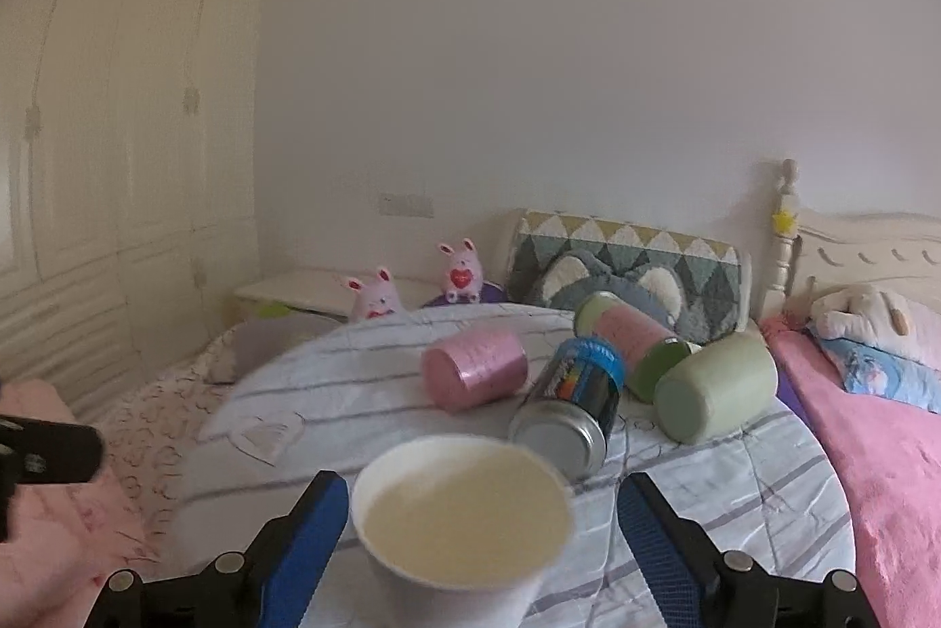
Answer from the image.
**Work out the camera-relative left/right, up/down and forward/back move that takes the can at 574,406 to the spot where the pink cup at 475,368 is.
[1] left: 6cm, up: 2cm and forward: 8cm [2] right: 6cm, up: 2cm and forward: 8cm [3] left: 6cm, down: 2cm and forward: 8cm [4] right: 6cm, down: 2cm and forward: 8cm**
1

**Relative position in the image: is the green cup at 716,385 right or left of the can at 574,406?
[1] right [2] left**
1

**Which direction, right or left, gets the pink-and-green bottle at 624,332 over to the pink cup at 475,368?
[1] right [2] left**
2

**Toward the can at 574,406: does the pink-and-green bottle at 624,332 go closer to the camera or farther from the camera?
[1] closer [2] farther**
1

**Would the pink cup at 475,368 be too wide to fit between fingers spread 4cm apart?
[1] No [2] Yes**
2

